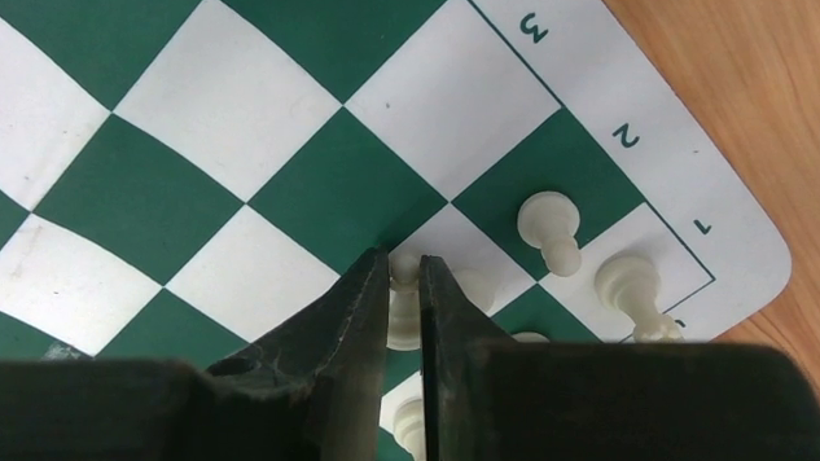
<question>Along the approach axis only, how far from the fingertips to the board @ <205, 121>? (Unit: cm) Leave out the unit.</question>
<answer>1.5</answer>
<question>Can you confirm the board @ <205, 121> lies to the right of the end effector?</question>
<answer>nope</answer>
